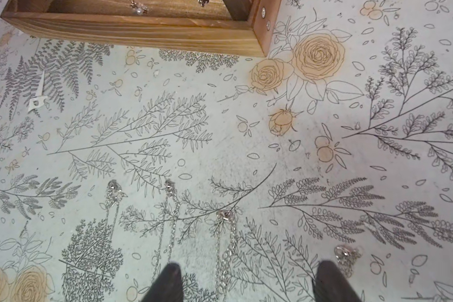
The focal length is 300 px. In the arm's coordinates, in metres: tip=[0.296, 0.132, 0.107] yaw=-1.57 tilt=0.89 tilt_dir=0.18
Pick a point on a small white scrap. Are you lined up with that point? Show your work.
Small white scrap: pixel (39, 97)
Going straight down, the gripper lands at: (281, 268)
Error right in the image ≈ -0.239 m
Error up in the image ≈ 0.136 m
Image right, in the arm's axes = (cos(yaw), sin(yaw)) = (cos(-1.57), sin(-1.57)) = (0.001, -1.000)
Image up, in the arm's axes = (-sin(yaw), cos(yaw)) = (1.000, 0.001)
Move = error right * image right + error up * image up = -0.239 * (0.001, -1.000) + 0.136 * (1.000, 0.001) = (0.136, 0.239) m
Target = tip + move = (0.296, 0.132) + (0.136, 0.239) = (0.432, 0.371) m
Length of the move = sqrt(0.136^2 + 0.239^2) = 0.275 m
Lined up (within 0.02 m)? 0.275 >= 0.02, so no
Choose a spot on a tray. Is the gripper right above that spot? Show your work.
Tray: pixel (149, 31)
Going straight down, the gripper lands at: (281, 268)
Error right in the image ≈ -0.100 m
Error up in the image ≈ 0.161 m
Image right, in the arm's axes = (cos(yaw), sin(yaw)) = (cos(-1.57), sin(-1.57)) = (0.001, -1.000)
Image up, in the arm's axes = (-sin(yaw), cos(yaw)) = (1.000, 0.001)
Move = error right * image right + error up * image up = -0.100 * (0.001, -1.000) + 0.161 * (1.000, 0.001) = (0.161, 0.100) m
Target = tip + move = (0.296, 0.132) + (0.161, 0.100) = (0.457, 0.232) m
Length of the move = sqrt(0.161^2 + 0.100^2) = 0.190 m
Lined up (within 0.02 m)? 0.190 >= 0.02, so no
